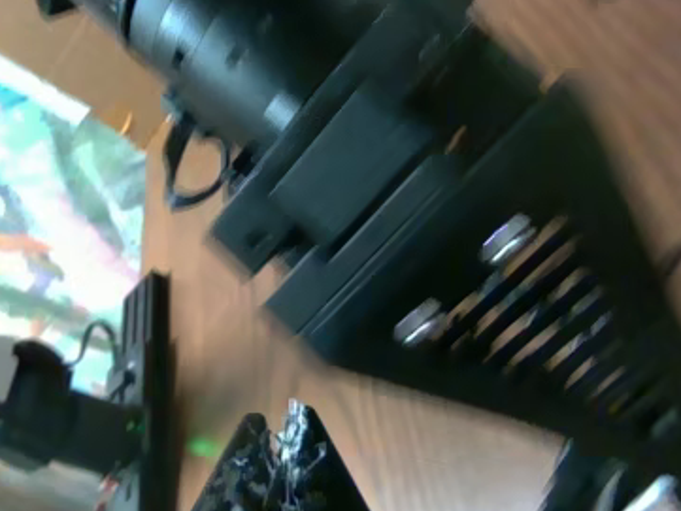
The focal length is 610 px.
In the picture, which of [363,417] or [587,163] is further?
[363,417]

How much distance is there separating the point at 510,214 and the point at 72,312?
4.042ft

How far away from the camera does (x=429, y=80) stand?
0.334ft

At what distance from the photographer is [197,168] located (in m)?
0.737

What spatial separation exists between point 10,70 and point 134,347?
1.649ft

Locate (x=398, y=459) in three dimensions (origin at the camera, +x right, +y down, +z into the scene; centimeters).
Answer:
(3.1, 11.2, 34.4)

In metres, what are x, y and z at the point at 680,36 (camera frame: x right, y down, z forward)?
(0.171, -0.112, 0.334)

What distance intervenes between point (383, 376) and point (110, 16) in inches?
3.91

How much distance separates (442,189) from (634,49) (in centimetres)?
30.5

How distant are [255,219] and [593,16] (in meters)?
0.344

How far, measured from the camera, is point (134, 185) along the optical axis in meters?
1.012

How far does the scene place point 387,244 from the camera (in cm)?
10.3

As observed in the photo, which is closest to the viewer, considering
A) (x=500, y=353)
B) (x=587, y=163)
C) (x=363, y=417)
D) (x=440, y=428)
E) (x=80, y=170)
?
(x=587, y=163)

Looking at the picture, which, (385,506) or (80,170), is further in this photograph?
(80,170)

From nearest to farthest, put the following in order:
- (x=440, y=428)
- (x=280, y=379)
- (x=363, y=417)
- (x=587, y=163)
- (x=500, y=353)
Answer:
(x=587, y=163)
(x=500, y=353)
(x=440, y=428)
(x=363, y=417)
(x=280, y=379)

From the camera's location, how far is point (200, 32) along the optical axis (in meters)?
0.126

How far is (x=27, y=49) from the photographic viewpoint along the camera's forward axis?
809 mm

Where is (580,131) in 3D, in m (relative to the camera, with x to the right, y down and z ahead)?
(0.033, -0.018, 0.091)

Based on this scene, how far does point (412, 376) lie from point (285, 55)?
6.8cm

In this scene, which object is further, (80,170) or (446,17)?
(80,170)

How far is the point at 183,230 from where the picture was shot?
0.690 meters

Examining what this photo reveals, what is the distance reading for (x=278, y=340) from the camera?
46.9 cm

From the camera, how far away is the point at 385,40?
100 mm
